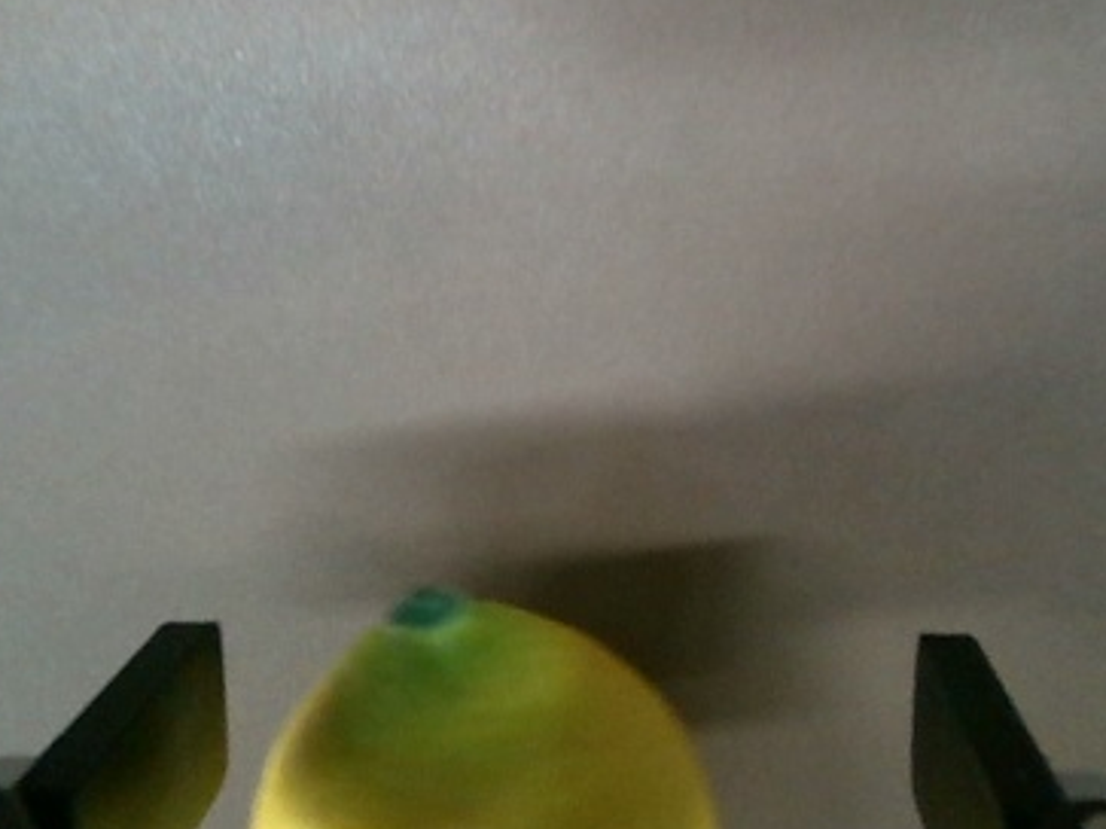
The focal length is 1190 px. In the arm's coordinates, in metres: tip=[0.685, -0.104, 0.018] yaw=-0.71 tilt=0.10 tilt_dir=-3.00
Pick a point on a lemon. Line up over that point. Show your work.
Lemon: at (492, 796)
Where the gripper would land: (572, 691)
Gap right in the image ≈ -0.003 m
Gap up in the image ≈ 0.012 m (measured in the arm's xy plane; from this camera angle, the point appears below the landing spot)
Image right, in the arm's axes = (cos(yaw), sin(yaw)) = (cos(-0.71), sin(-0.71)) = (0.758, -0.652)
Image up, in the arm's axes = (-sin(yaw), cos(yaw)) = (0.652, 0.758)
Move = gap right · image right + gap up · image up = -0.003 · (0.758, -0.652) + 0.012 · (0.652, 0.758) = (0.006, 0.011) m
Target = tip + move = (0.685, -0.104) + (0.006, 0.011) = (0.691, -0.093) m
Length of the move = √(0.006² + 0.011²) = 0.013 m
Already lined up (within 0.02 m)? 0.013 < 0.02, so yes
